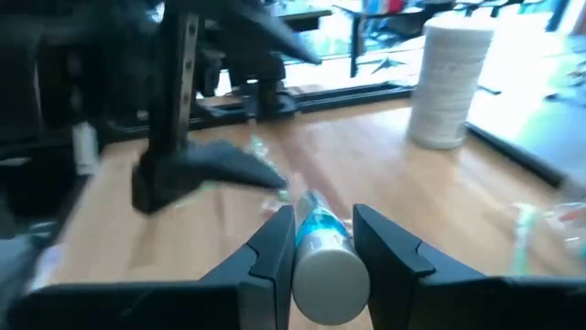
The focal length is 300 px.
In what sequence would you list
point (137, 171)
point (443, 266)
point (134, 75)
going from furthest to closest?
point (137, 171) → point (134, 75) → point (443, 266)

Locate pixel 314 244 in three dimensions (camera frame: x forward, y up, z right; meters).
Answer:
(0.085, -0.023, 0.005)

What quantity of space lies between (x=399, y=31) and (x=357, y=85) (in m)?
2.35

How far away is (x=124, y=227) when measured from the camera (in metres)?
0.42

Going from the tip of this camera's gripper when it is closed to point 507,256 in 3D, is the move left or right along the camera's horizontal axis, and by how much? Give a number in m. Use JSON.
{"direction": "right", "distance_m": 0.245}

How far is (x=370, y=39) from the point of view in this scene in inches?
117.44

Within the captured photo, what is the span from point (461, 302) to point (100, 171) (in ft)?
2.08

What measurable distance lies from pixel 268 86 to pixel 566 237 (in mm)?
573

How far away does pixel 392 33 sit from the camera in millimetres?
2852

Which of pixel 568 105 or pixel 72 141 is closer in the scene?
pixel 72 141

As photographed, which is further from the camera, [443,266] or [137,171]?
[137,171]

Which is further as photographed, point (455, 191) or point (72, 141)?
point (72, 141)

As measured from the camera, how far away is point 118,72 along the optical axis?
0.518 ft

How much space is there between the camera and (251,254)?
0.224 feet

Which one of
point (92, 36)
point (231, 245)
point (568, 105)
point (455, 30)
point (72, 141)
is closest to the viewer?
point (92, 36)

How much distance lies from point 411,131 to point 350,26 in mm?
2298

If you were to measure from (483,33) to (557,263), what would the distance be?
0.33 m

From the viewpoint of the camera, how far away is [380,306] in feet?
0.26

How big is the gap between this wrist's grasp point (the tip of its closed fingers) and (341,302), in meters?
0.03

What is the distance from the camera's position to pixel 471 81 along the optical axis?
484mm

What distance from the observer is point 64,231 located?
423 mm

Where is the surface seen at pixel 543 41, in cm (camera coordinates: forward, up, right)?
(385.1, 161.1, 320.9)

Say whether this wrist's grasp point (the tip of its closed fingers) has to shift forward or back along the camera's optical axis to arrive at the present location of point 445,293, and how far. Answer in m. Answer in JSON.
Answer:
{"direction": "back", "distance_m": 0.060}

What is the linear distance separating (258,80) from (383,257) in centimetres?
64.6

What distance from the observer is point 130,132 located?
2.074ft

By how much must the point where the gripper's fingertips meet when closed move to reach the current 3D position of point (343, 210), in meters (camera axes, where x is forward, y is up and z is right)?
(0.327, -0.049, 0.056)

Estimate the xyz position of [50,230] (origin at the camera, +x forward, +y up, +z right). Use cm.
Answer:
(42.5, -9.5, -35.9)
